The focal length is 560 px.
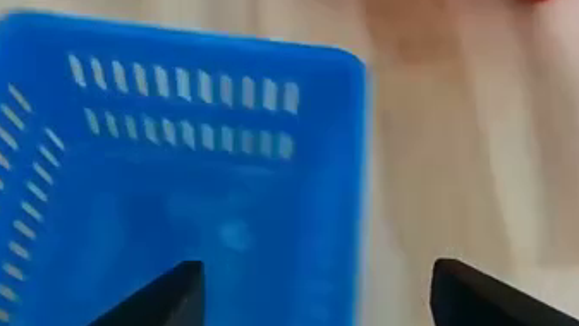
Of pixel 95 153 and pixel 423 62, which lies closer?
pixel 95 153

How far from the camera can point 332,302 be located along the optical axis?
0.439 ft

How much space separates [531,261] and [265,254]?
0.096 metres

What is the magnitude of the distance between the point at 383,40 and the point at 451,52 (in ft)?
0.096

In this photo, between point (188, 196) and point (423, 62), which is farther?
point (423, 62)

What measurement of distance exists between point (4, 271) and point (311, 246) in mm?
100

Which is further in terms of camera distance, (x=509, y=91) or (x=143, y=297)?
(x=509, y=91)

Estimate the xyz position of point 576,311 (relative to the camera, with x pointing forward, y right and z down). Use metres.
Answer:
(0.194, 0.100, 0.052)

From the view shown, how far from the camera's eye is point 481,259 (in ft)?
0.661

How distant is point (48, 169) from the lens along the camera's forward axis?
198 mm

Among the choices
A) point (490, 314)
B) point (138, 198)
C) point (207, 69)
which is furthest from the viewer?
point (138, 198)

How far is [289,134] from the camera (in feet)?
0.630

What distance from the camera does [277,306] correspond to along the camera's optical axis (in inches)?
7.39

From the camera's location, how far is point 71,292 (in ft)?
0.612

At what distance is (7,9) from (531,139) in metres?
0.227

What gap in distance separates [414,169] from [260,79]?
78mm

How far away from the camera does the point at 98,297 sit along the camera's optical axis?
18.6cm

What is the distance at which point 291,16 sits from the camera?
0.252 metres

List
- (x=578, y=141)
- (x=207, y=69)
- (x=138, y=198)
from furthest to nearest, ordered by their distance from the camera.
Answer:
(x=578, y=141)
(x=138, y=198)
(x=207, y=69)

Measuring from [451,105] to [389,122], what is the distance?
0.028 metres

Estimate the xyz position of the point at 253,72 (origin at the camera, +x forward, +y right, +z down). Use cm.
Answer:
(17.0, -1.1, -2.7)

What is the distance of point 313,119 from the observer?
0.602ft

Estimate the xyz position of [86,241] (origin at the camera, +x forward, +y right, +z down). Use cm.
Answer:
(19.6, -7.1, 2.8)
